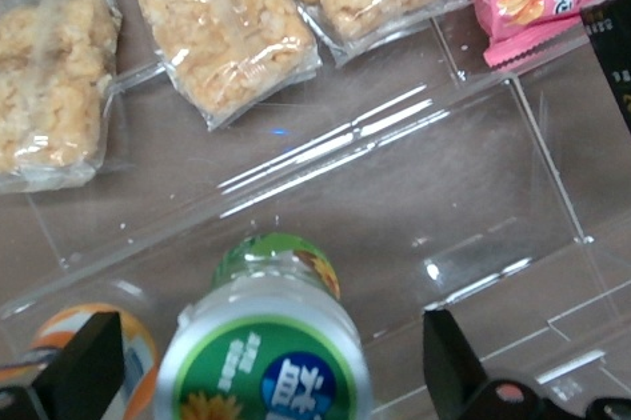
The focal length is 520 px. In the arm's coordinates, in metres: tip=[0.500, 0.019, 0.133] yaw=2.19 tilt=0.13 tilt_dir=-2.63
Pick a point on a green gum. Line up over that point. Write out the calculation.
Green gum: pixel (264, 386)
Spot straight below the gripper: (277, 315)
Offset right in the image: about -0.002 m
Offset up in the image: about -0.007 m
Image right, in the arm's axes = (cos(yaw), sin(yaw)) = (cos(2.19), sin(2.19)) = (-0.580, 0.814)
Image up, in the arm's axes = (-sin(yaw), cos(yaw)) = (-0.814, -0.580)
Move = offset right * image right + offset up * image up = -0.002 * (-0.580, 0.814) + (-0.007) * (-0.814, -0.580) = (0.007, 0.002) m
Goal = tip + move = (0.500, 0.019) + (0.007, 0.002) = (0.507, 0.021) m
Length of the move = sqrt(0.007^2 + 0.002^2) = 0.007 m
Lined up before the move (within 0.02 m)? 0.007 < 0.02, so yes
